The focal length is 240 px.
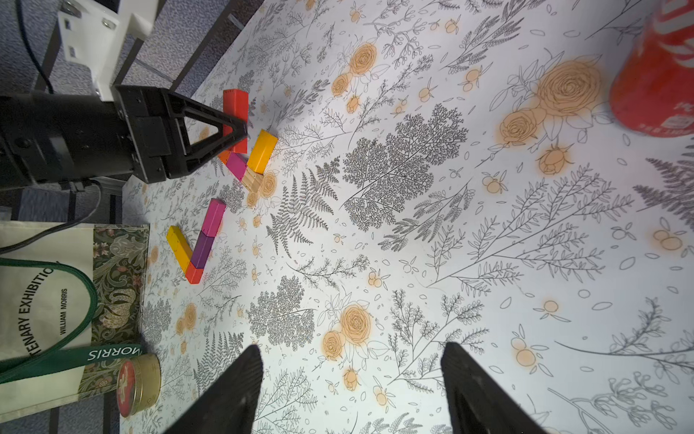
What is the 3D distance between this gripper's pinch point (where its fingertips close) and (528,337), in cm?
17.4

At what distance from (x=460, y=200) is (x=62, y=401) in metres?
0.77

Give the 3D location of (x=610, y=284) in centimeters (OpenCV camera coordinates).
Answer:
(18.4, 4.3, 17.2)

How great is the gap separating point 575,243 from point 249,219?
1.304 feet

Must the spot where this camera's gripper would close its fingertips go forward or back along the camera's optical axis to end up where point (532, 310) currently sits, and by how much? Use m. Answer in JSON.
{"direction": "forward", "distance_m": 0.098}

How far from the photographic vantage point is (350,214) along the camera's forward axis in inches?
11.57

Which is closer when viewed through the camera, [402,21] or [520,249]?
[520,249]

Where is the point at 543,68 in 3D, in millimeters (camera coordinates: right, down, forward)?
(166, -120, 208)

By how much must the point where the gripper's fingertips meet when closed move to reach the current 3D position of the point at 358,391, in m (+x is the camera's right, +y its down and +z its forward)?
(0.008, 0.122, 0.166)

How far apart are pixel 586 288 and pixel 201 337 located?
52.3cm

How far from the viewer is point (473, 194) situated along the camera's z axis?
225 millimetres

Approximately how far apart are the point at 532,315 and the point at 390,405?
153 millimetres

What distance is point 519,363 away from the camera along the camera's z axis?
0.633 feet

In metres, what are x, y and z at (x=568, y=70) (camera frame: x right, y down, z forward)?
(0.179, -0.113, 0.199)

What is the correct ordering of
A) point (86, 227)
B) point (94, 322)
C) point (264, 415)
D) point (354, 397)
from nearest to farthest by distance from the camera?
point (354, 397) < point (264, 415) < point (94, 322) < point (86, 227)

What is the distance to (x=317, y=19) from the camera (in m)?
0.37

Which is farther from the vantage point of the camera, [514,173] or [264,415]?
[264,415]

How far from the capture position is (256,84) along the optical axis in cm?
43.1

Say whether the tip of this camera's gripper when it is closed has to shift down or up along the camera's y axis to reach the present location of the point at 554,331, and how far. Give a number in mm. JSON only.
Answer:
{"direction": "down", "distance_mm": 29}

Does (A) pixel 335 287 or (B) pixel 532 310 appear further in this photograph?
(A) pixel 335 287

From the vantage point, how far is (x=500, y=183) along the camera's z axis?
215 millimetres

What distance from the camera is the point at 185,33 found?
50.5cm

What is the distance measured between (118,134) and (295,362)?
0.937 feet

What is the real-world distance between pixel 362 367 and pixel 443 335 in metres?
0.10

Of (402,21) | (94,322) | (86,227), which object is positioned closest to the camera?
(402,21)

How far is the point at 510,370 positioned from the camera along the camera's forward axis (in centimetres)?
19.6

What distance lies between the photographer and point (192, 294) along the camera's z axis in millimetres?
461
